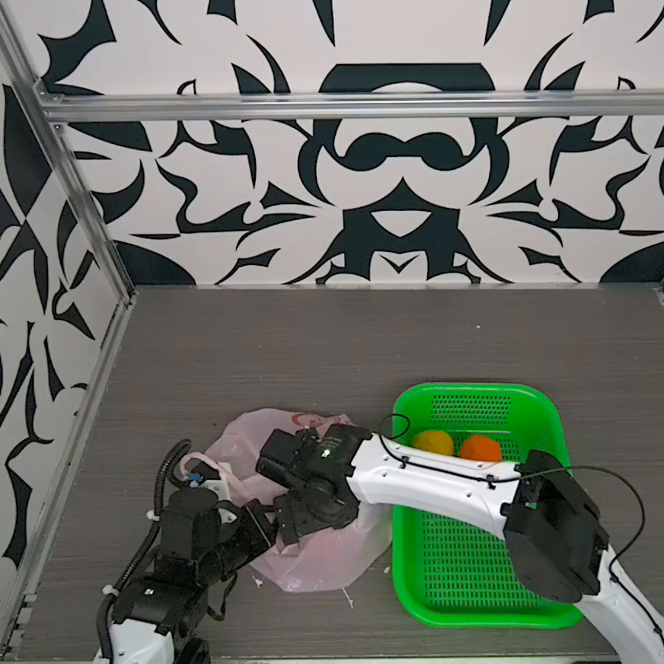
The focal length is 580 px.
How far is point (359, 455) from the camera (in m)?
0.63
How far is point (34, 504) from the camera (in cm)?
96.6
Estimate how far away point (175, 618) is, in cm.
58.9
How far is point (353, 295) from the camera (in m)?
1.27
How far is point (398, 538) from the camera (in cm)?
79.8
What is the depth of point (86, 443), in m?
1.04
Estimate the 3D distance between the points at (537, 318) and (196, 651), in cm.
89.5
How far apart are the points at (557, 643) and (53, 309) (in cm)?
98.2
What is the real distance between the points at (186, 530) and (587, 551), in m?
0.42
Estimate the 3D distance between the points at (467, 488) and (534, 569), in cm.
9.6
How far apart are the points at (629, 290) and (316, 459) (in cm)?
91.9
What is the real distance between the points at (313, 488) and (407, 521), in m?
0.24
